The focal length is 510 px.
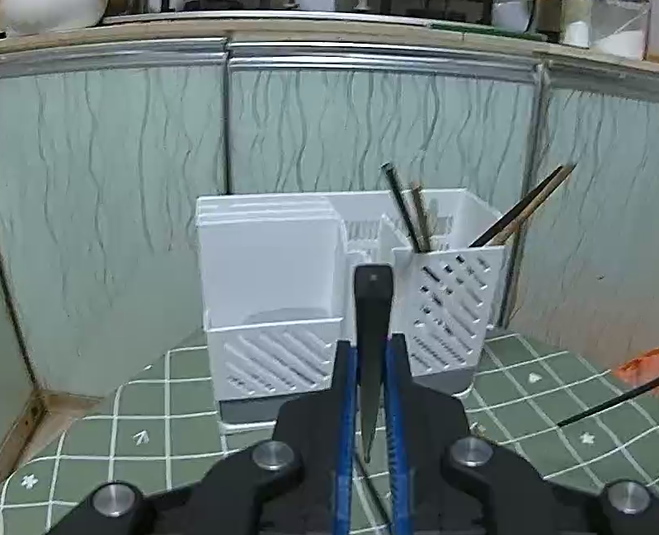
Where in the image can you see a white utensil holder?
(342, 302)

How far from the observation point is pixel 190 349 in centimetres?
51.9

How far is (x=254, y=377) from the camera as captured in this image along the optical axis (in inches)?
15.55

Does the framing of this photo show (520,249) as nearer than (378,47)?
No

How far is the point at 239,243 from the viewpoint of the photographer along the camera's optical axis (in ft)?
1.202

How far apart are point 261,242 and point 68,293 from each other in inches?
24.17

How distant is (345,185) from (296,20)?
24.8 cm

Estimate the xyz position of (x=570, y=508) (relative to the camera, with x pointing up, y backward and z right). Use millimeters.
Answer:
(-38, -66, 37)

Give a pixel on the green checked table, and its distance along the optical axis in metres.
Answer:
[531, 406], 0.453 metres

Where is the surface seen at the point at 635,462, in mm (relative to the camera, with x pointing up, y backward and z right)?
(-182, -375, 272)

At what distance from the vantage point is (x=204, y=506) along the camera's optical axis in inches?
2.64

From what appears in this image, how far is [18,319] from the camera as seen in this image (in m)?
0.848

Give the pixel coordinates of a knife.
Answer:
(370, 349)

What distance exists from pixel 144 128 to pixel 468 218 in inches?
19.35

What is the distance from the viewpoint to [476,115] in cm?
68.2

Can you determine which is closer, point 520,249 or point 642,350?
point 520,249

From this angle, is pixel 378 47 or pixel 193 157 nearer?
pixel 378 47

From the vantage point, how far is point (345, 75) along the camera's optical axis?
660 millimetres

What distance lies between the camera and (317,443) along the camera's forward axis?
3.32 inches

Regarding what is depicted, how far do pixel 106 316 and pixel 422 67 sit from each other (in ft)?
2.174
